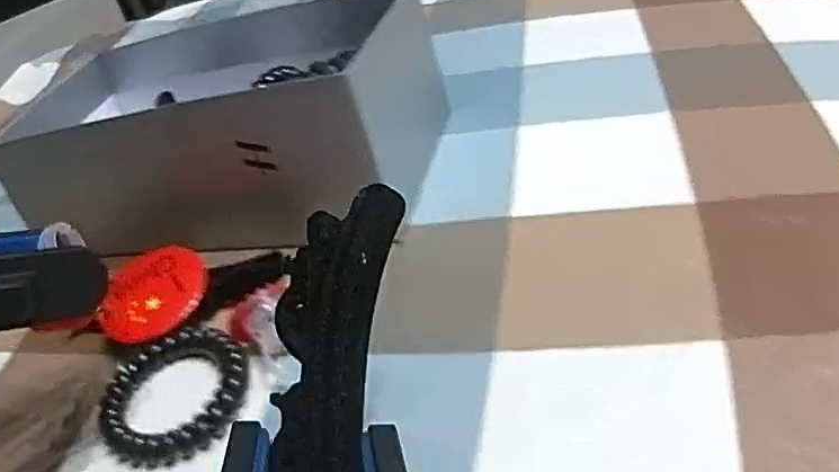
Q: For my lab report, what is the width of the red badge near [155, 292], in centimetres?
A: 4.3
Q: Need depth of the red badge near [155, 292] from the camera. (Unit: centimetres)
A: 23.6
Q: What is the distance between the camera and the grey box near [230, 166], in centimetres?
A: 24.3
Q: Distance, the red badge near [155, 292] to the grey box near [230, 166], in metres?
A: 0.051
